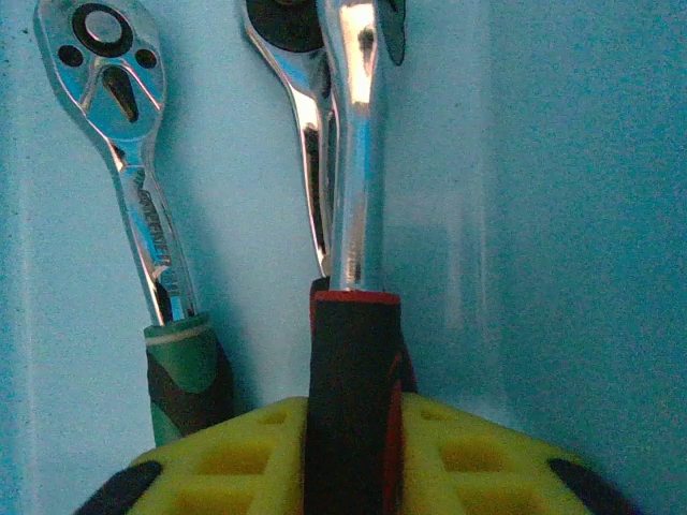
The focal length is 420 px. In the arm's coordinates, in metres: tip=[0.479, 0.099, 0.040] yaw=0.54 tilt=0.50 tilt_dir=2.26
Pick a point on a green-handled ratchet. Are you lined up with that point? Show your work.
Green-handled ratchet: pixel (101, 53)
Spot straight below the gripper: (351, 417)
Offset right in the picture ≈ -0.065 m
Offset up in the picture ≈ 0.090 m
Picture right, in the arm's axes = (cos(yaw), sin(yaw)) = (cos(0.54), sin(0.54)) = (0.858, 0.514)
Picture up, in the arm's axes = (-sin(yaw), cos(yaw)) = (-0.514, 0.858)
Move = offset right · picture right + offset up · picture up = -0.065 · (0.858, 0.514) + 0.090 · (-0.514, 0.858) = (-0.102, 0.044) m
Target = tip + move = (0.479, 0.099) + (-0.102, 0.044) = (0.377, 0.143) m
Distance to move = √((-0.102)² + 0.044²) = 0.111 m
Lined up (within 0.02 m)? 0.111 ≥ 0.02, so no
